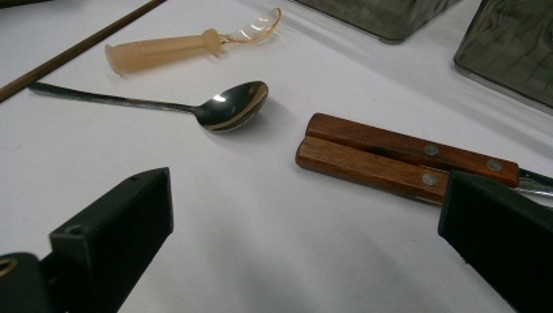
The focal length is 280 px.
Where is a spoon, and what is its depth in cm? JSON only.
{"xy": [137, 55], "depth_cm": 19.8}
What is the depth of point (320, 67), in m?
0.191
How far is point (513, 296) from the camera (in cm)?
6.5
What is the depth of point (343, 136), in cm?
14.1
